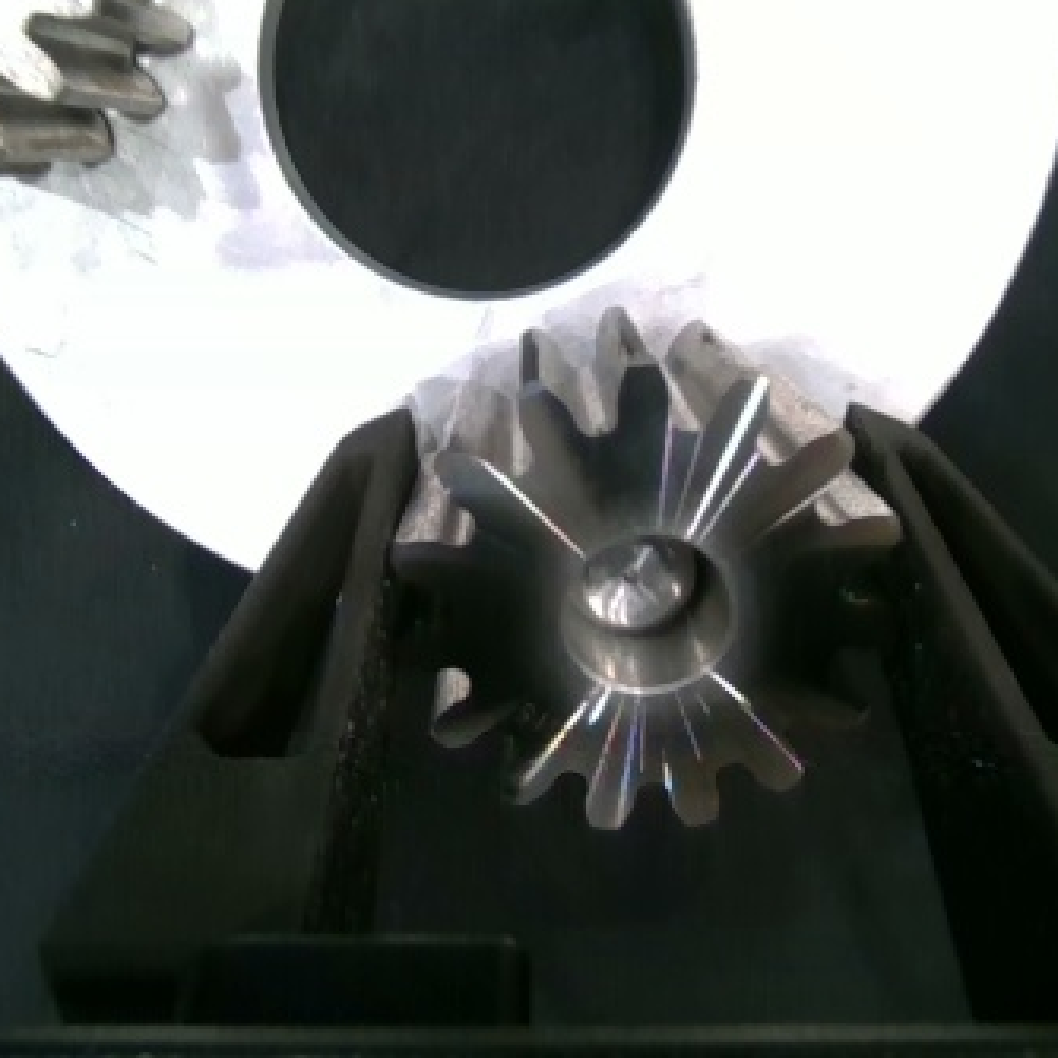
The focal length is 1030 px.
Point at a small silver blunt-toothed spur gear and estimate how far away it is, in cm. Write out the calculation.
Pixel: (638, 492)
Edge pixels: (540, 795), (724, 343)
Apparent size = √((724 − 540)² + (795 − 343)²) = 488 px
Actual size ≈ 4.8 cm
Depth = focal length × actual size / apparent size = 1030 × 4.8 / 488 = 10.1 cm
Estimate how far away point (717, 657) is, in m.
0.099
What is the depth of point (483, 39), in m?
0.121
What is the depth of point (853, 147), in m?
0.117
